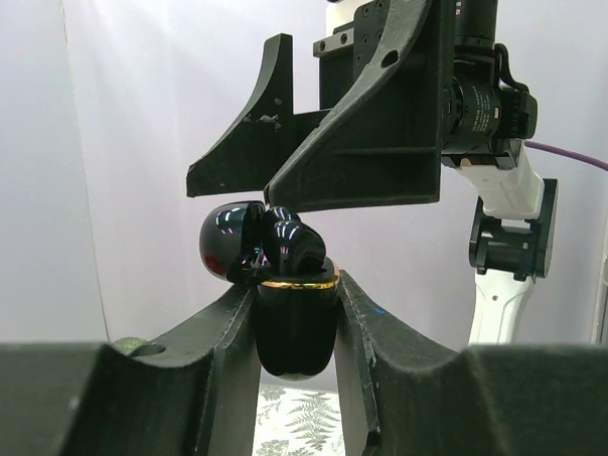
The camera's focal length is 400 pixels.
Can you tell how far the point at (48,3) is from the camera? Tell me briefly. It's roughly 79.5cm from the lens.
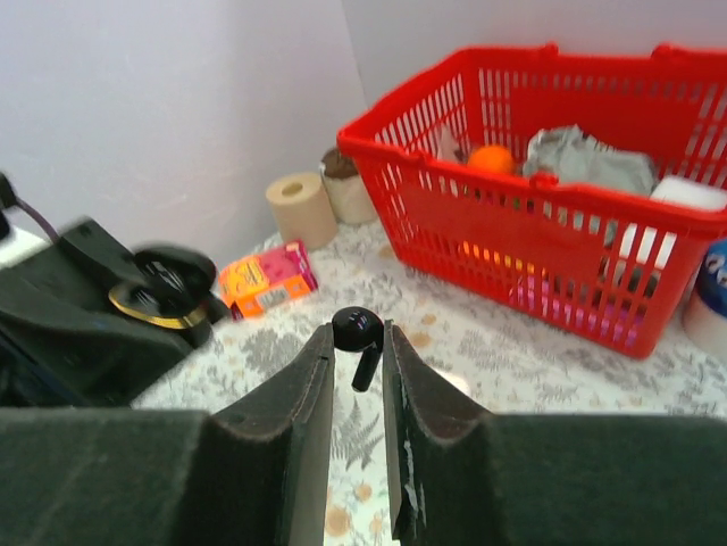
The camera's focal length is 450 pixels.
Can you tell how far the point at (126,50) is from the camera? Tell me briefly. It's roughly 65.9cm from the lens.
